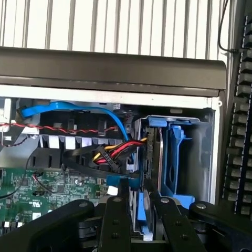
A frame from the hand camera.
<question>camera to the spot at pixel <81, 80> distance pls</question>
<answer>Around 18.6 centimetres.</answer>
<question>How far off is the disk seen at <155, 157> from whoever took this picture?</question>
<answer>20.9 centimetres, roughly.</answer>
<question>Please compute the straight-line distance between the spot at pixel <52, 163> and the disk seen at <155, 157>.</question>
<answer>That's roughly 13.5 centimetres.</answer>
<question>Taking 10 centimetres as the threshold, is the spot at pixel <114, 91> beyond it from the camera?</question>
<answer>yes</answer>
